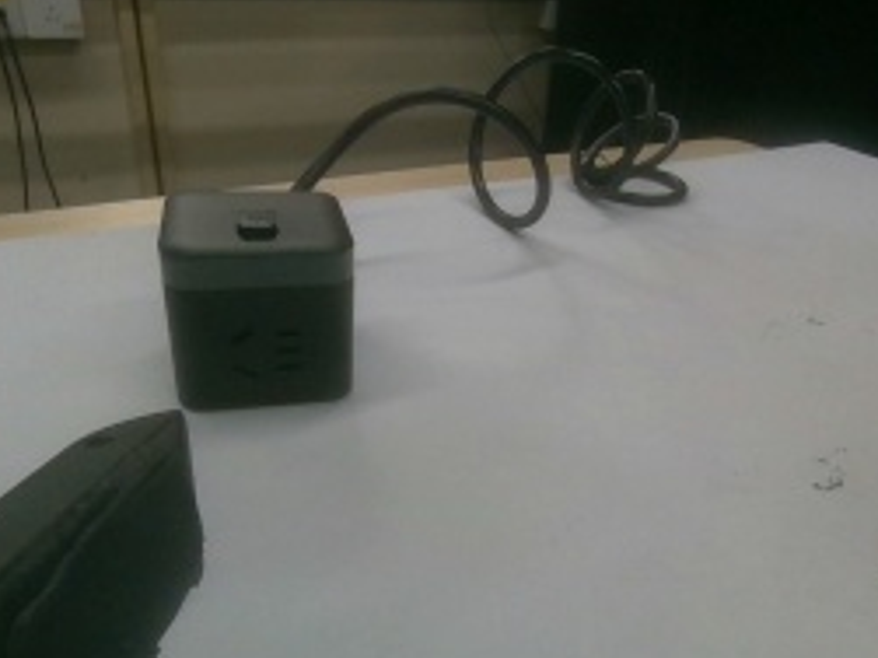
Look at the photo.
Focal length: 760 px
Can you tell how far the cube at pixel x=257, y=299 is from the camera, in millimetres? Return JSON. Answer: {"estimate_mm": 238}
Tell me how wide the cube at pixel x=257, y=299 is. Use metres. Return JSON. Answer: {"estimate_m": 0.057}
